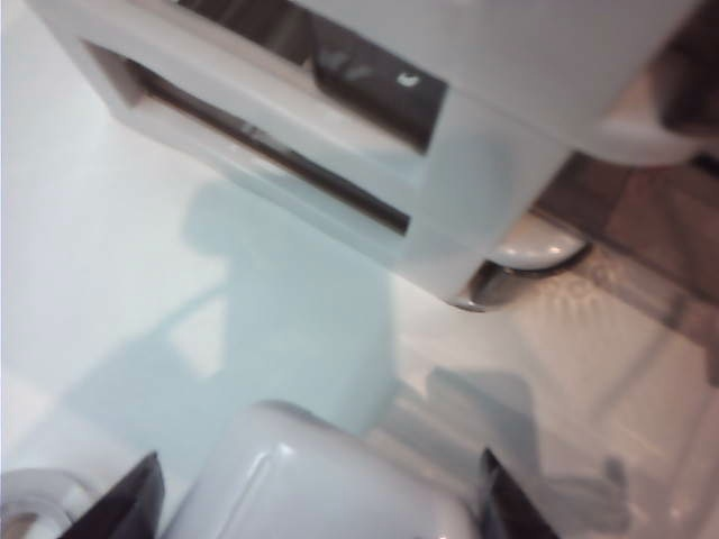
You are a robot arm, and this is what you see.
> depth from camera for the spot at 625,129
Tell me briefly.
Around 7 centimeters.
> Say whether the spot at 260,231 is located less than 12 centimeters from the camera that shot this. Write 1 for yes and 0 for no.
0
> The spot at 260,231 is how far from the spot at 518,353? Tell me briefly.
The distance is about 10 centimeters.
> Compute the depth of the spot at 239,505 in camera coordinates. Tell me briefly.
The camera is 10 centimeters from the spot at 239,505.
